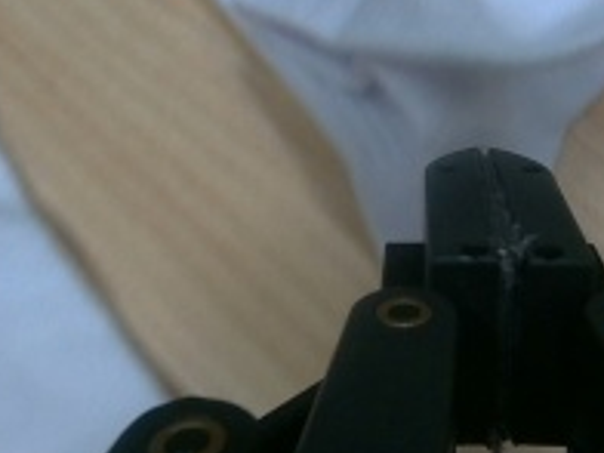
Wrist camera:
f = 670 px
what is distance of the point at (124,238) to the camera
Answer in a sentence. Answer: The estimated depth of the point at (124,238) from the camera is 14cm.
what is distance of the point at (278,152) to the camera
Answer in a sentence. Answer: The estimated depth of the point at (278,152) from the camera is 14cm.
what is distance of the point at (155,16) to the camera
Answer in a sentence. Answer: The estimated depth of the point at (155,16) from the camera is 15cm.
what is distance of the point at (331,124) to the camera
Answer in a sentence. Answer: The estimated depth of the point at (331,124) from the camera is 13cm.
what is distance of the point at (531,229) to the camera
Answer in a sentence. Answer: The estimated depth of the point at (531,229) from the camera is 8cm.
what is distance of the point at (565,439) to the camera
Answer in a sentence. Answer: The estimated depth of the point at (565,439) from the camera is 8cm.
